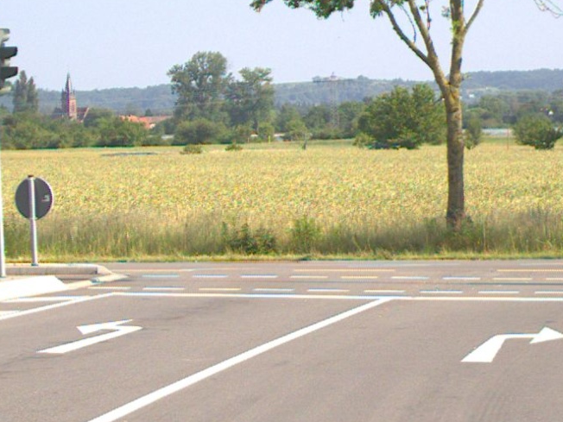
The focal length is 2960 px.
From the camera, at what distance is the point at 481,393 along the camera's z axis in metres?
20.6

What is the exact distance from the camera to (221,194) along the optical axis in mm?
78851

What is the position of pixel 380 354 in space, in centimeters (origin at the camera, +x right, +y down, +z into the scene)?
(83, 121, 2501)

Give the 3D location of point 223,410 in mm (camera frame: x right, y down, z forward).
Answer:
(-379, 1286, 19220)

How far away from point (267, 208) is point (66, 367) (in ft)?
156

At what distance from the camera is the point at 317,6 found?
219 ft

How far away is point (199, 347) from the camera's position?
83.5 feet

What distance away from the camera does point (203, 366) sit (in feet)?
75.9

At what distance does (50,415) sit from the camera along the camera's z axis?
18572mm

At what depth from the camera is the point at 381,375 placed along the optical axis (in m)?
22.3

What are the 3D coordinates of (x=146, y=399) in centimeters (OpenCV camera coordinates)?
(-91, 126, 1999)

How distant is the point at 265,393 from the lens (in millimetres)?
20459

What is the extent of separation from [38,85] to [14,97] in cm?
356

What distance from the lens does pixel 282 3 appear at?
216ft
